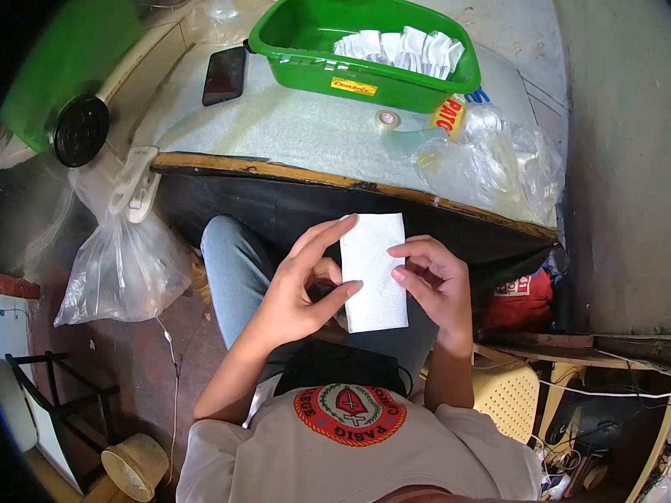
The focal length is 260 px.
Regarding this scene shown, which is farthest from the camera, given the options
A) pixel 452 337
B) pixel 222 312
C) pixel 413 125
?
pixel 222 312

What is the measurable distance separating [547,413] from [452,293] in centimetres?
80.7

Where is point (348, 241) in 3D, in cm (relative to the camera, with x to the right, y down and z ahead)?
(1.4, -1.0, 27.1)

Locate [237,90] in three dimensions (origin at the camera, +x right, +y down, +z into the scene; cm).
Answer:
(-19.4, -30.2, 39.4)

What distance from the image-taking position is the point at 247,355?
0.264m

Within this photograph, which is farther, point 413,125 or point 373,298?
point 413,125

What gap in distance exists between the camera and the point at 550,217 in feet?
1.263

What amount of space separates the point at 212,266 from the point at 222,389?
0.904ft

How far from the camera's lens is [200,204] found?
1.617 ft

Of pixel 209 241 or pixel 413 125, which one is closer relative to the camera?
pixel 413 125

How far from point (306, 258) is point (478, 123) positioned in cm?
44.1

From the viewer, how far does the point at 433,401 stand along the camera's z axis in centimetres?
33.9

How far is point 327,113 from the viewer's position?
0.399m

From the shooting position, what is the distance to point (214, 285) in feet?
1.590

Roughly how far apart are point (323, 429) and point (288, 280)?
166 millimetres

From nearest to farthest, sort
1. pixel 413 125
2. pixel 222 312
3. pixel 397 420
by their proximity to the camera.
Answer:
1. pixel 397 420
2. pixel 413 125
3. pixel 222 312

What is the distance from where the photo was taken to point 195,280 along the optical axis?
0.981 m

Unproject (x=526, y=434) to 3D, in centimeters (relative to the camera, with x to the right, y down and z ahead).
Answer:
(53.2, 53.5, 44.2)

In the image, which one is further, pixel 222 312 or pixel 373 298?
pixel 222 312

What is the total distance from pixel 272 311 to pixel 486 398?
1.824 ft

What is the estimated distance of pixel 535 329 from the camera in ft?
2.998

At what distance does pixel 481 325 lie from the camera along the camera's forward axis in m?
1.083

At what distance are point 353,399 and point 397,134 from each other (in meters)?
0.416
